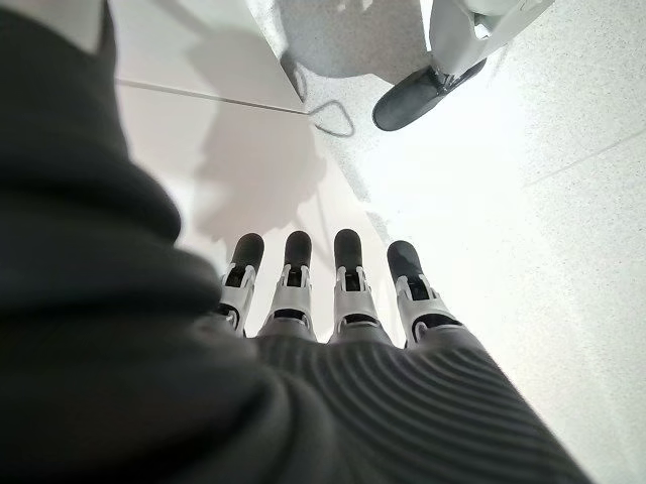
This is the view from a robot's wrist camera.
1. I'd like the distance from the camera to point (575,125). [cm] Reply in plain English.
The range from the camera to point (575,125) is 43.1 centimeters.
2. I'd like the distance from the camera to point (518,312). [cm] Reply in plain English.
The range from the camera to point (518,312) is 52.9 centimeters.
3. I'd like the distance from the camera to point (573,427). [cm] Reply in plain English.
The range from the camera to point (573,427) is 57.0 centimeters.
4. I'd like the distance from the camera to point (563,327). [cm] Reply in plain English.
The range from the camera to point (563,327) is 52.0 centimeters.
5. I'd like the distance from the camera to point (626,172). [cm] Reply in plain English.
The range from the camera to point (626,172) is 43.3 centimeters.
